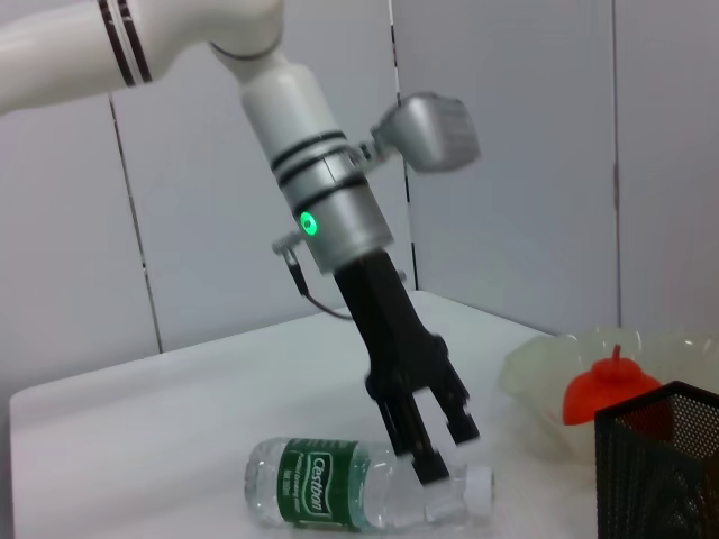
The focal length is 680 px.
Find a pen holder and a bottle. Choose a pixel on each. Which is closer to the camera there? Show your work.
Pen holder: pixel (677, 505), depth ≈ 35.9 cm
Bottle: pixel (353, 485), depth ≈ 46.8 cm
Comparison: 35.9 < 46.8
Closer: pen holder
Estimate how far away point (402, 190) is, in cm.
104.9
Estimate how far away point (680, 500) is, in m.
0.357
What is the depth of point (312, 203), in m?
0.433
